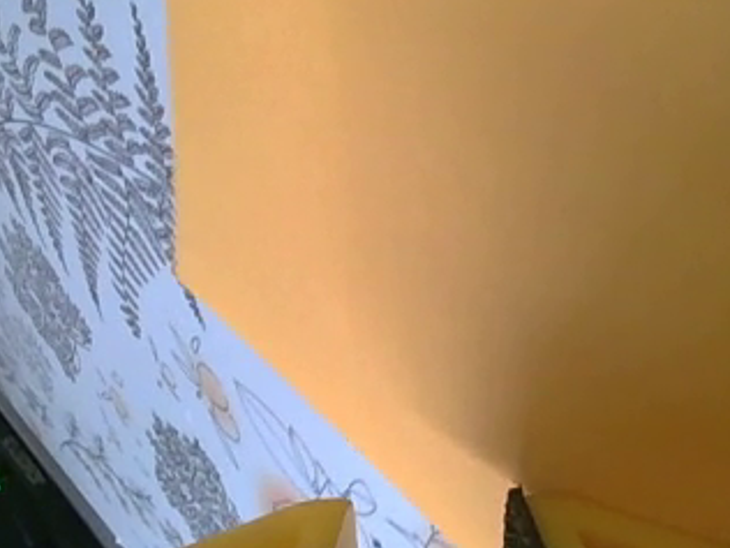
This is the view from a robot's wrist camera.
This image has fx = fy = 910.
Question: is the spot at pixel (673, 366) behind the spot at pixel (54, 211) depth-wise
Answer yes or no.
Answer: no

Question: Estimate how far from the lens the spot at pixel (717, 255) is. Use mm. Roughly is fine. Digits only.
Answer: 64

Question: Which is closer: the spot at pixel (95, 160), the spot at pixel (463, 306)?
Answer: spot at pixel (463, 306)

Question: Where along the depth axis is the spot at pixel (294, 70), counting from the camera, in mm? Roughly is fine. Digits only.
Answer: 96

Question: Along the viewing direction, how far away is the spot at pixel (347, 146), in mm? Roughly is fine. Digits only.
Answer: 94

Question: How far is the spot at pixel (463, 306) away from the spot at pixel (673, 366), in mm? Roughly is fine. Digits only.
Answer: 23

